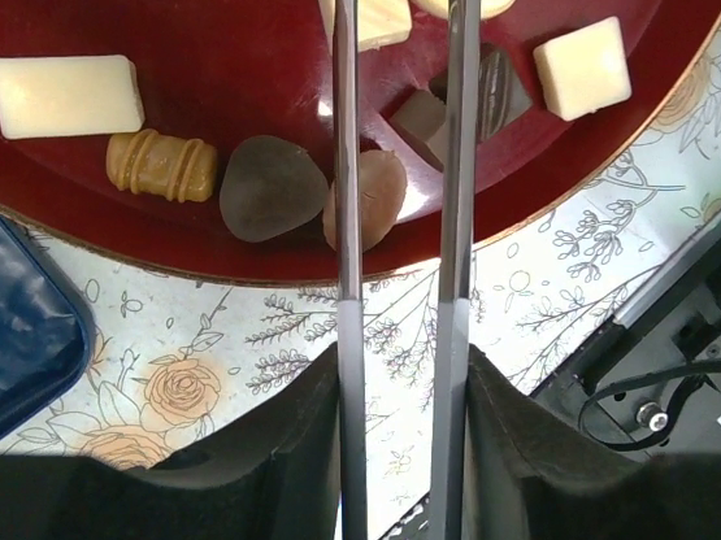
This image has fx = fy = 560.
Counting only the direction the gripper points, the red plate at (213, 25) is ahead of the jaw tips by eighty-nine millimetres.
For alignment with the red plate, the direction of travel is left.
